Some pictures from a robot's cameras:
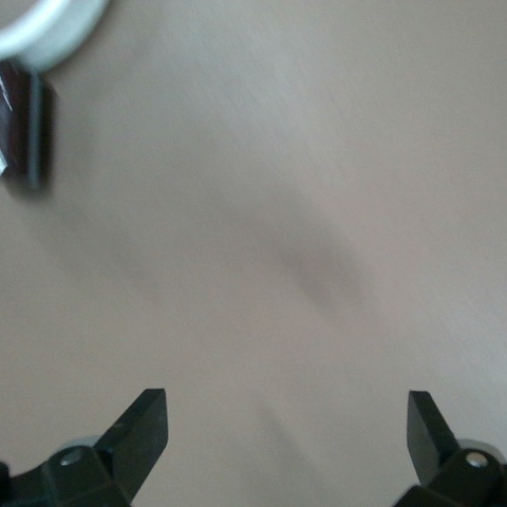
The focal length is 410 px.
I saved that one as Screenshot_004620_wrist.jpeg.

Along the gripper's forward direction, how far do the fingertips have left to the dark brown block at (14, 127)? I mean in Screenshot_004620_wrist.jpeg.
about 2.6 in
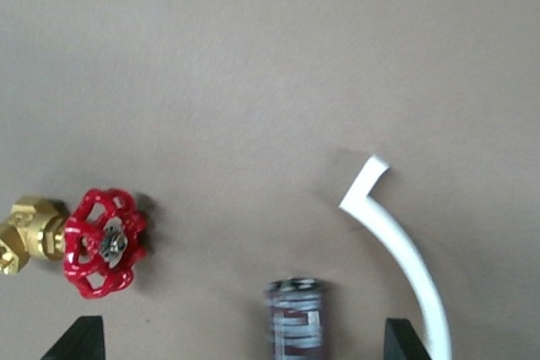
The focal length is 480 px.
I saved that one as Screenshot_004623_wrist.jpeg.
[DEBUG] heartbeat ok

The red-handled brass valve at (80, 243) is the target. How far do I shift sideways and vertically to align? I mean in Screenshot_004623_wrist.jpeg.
left 2.9 in, up 0.9 in
